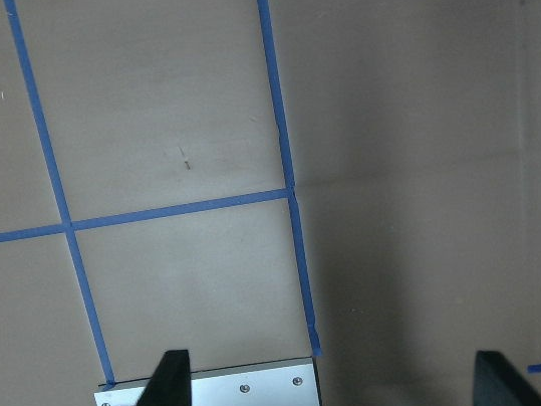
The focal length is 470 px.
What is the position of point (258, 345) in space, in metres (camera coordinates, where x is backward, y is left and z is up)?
(-0.522, 0.013, -0.159)

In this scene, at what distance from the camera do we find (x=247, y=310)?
51.4 centimetres

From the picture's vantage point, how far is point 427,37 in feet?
1.463

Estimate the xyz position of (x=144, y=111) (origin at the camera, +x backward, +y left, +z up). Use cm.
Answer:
(-47.4, 12.6, 9.1)

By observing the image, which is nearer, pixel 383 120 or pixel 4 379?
pixel 383 120

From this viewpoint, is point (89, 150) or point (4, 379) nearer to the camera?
point (89, 150)

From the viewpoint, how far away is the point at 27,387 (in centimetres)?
54.8

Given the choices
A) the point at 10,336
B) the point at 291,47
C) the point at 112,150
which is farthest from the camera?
the point at 10,336

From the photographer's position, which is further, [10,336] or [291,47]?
[10,336]

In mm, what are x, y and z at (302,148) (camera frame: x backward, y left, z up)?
(-474, -33, 55)

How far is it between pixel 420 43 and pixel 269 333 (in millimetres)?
338

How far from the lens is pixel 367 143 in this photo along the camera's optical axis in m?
0.470

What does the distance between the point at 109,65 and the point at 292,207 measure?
8.97 inches

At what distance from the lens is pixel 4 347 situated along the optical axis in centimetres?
53.8

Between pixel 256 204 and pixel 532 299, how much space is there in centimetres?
31.6

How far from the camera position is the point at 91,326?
527mm

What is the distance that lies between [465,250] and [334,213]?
14.5cm

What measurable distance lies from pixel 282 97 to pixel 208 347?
0.284 metres

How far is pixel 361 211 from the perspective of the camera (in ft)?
1.591

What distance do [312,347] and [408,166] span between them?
0.224 meters

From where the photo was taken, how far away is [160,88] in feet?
1.536

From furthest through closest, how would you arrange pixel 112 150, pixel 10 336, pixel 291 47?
pixel 10 336 → pixel 112 150 → pixel 291 47

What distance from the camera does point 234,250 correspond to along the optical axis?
0.501 metres
